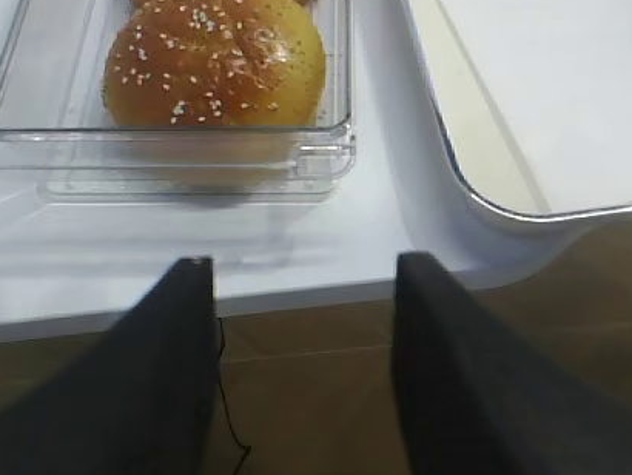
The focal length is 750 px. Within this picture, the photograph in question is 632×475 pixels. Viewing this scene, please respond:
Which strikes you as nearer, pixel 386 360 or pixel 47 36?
pixel 47 36

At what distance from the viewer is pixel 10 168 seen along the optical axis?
1.016ft

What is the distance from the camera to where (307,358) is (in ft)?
3.620

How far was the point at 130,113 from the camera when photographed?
11.49 inches

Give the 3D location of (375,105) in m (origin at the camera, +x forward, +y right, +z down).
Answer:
(0.323, 0.026, -0.057)

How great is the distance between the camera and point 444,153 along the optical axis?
28.1 centimetres

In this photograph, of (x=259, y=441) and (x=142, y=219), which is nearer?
(x=142, y=219)

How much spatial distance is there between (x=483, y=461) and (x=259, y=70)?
9.00 inches

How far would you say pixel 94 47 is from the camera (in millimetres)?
345

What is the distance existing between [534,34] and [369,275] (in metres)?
0.141

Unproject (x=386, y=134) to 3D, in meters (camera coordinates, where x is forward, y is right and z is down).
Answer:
(0.316, 0.030, -0.043)

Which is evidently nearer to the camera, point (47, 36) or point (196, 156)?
point (196, 156)

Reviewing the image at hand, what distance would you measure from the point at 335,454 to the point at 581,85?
0.808 metres

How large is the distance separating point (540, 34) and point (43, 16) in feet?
0.770

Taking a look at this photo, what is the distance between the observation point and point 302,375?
109.2cm

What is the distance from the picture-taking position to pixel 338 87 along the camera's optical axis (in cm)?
32.8

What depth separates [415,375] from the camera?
0.106 metres
